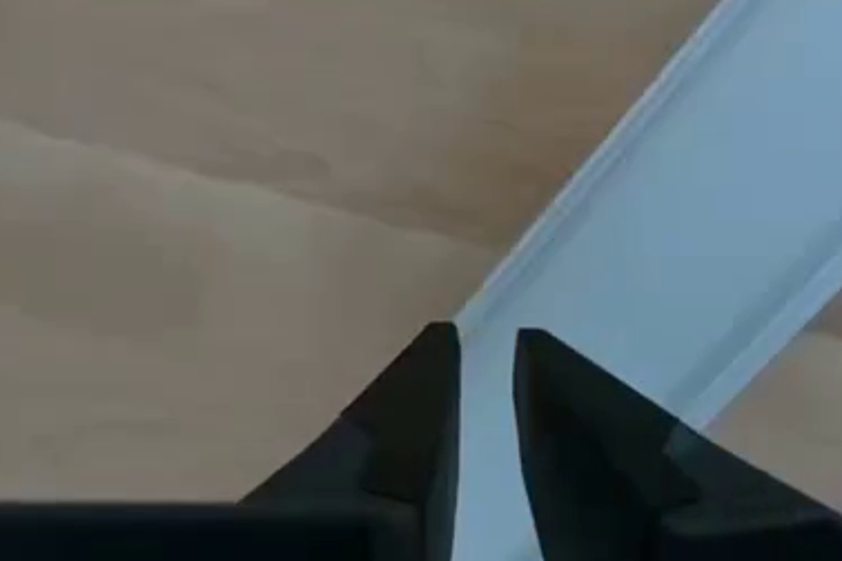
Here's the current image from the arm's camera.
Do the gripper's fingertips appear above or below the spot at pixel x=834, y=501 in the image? Above.
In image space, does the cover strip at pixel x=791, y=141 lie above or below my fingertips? Above.
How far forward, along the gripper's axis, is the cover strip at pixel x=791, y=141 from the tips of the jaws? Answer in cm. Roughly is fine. 4
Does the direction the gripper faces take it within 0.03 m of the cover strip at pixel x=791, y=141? No.
